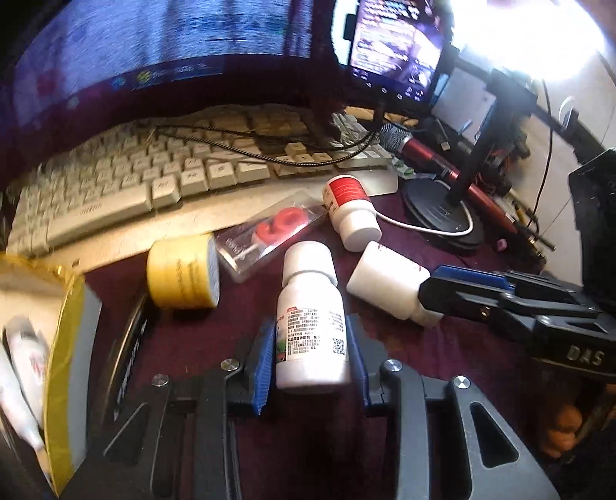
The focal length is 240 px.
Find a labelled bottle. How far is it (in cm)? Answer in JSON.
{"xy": [312, 300], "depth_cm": 10.4}
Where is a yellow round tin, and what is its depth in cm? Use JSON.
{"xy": [180, 273], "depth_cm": 10.6}
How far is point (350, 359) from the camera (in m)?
0.088
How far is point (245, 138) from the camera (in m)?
0.202
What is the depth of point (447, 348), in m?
0.141
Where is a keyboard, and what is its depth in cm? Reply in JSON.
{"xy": [115, 180], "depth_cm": 14.4}
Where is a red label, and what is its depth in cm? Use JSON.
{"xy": [348, 190], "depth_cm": 17.2}
